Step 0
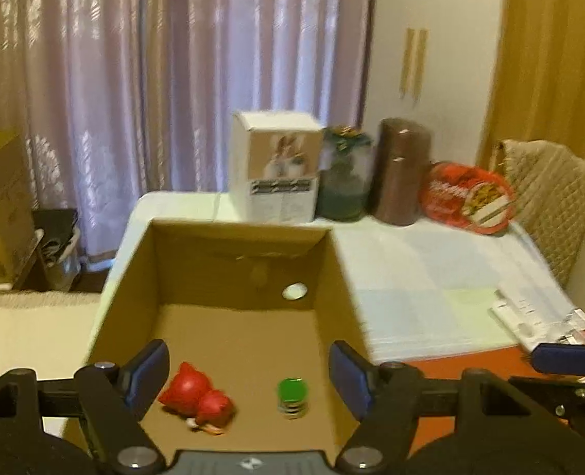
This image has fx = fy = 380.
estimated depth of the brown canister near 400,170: 0.703 m.
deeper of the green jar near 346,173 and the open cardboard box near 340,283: The green jar.
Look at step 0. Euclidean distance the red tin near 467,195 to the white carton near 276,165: 0.410 m.
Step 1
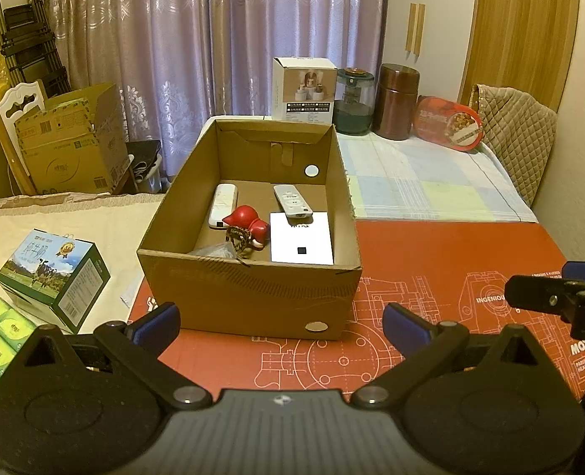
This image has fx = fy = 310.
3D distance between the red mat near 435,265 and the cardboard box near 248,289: 0.318 m.
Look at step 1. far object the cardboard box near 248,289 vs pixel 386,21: Pixel 386,21.
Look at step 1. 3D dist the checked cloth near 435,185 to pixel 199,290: 0.553 m.
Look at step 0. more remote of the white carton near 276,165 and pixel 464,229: Pixel 464,229.
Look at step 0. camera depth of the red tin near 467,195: 0.747 m.
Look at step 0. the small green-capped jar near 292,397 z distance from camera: 0.351 m.
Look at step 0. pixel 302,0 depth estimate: 1.277 m.
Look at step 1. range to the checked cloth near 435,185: 0.632 m.
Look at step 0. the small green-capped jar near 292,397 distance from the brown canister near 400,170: 0.495 m.
